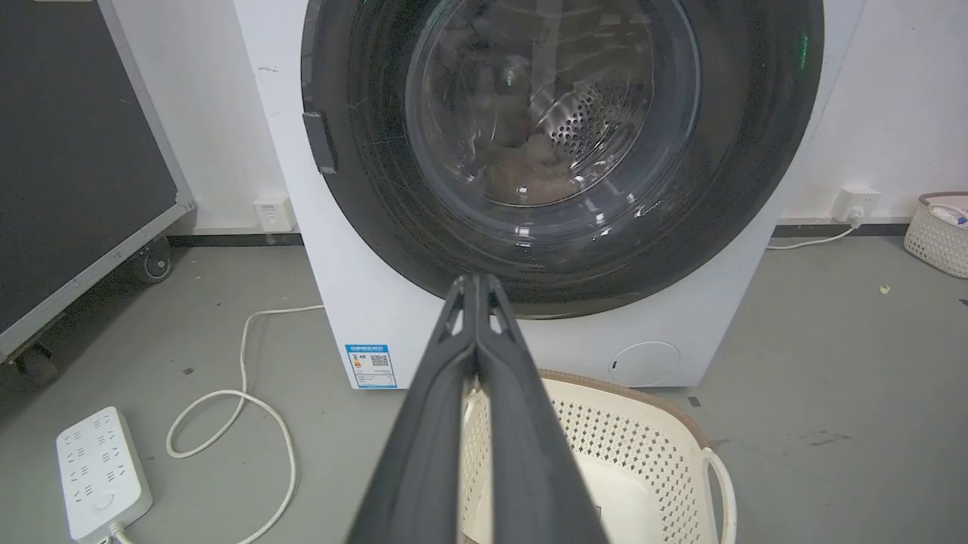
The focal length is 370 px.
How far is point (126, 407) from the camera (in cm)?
67.7
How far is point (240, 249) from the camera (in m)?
1.153
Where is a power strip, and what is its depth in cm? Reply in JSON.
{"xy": [102, 474], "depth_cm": 54.0}
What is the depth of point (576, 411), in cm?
54.1
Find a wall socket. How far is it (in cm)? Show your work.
Pixel: (858, 197)
Opposite edges: (833, 204), (876, 204)
Span in pixels = 876 - 833 = 43 px
Real span ~ 11.2 cm
Distance from the camera = focal length * real span / span in pixels = 370 * 11.2 / 43 = 96.4 cm
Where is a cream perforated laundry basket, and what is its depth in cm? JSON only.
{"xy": [646, 458], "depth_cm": 52.0}
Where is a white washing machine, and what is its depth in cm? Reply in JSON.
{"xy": [549, 140], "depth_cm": 44.8}
